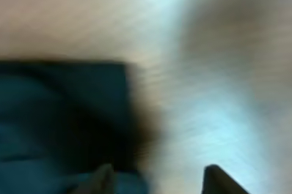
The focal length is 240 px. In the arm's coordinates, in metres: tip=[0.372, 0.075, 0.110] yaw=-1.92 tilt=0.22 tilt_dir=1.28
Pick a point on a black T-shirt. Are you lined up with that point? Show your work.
Black T-shirt: at (21, 127)
Where the gripper would land: (189, 73)
Gap right in the image ≈ -0.141 m
Gap up in the image ≈ -0.047 m
Image right, in the arm's axes = (cos(yaw), sin(yaw)) = (cos(-1.92), sin(-1.92)) = (-0.342, -0.940)
Image up, in the arm's axes = (-sin(yaw), cos(yaw)) = (0.940, -0.342)
Move = gap right × image right + gap up × image up = -0.141 × (-0.342, -0.940) + (-0.047) × (0.940, -0.342) = (0.004, 0.149) m
Goal = tip + move = (0.372, 0.075) + (0.004, 0.149) = (0.376, 0.224) m
Distance to move = √(0.004² + 0.149²) = 0.149 m
Lined up (within 0.02 m)? 0.149 ≥ 0.02, so no
